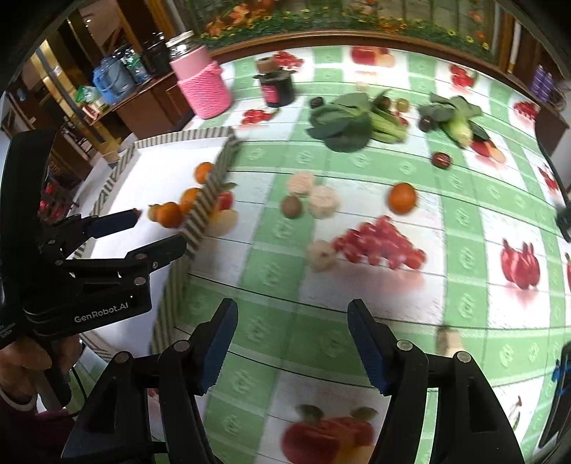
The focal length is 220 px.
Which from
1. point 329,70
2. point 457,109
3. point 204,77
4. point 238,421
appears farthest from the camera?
point 329,70

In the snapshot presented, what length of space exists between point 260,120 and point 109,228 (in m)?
0.273

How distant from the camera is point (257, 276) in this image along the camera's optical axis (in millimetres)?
204

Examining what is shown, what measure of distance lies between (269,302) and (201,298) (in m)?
0.072

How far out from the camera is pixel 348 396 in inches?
5.70

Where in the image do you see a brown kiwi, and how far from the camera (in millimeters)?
[292,206], 209 millimeters

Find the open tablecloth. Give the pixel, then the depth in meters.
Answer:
[321, 339], 0.170 meters

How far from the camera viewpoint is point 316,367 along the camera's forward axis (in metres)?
0.161

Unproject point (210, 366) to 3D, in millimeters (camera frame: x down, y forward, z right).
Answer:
(46, 72, -31)

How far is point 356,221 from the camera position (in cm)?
20.8

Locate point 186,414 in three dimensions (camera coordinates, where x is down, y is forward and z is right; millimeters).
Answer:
(47, 43, -30)

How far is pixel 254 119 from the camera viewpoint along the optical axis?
12.47 inches

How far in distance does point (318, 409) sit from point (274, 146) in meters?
0.302

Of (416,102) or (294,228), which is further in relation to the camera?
(416,102)

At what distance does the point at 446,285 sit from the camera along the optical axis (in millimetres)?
165

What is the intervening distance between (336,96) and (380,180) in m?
0.208

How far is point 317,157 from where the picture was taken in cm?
25.2

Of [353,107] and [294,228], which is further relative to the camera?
[353,107]

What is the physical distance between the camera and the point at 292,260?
204 mm
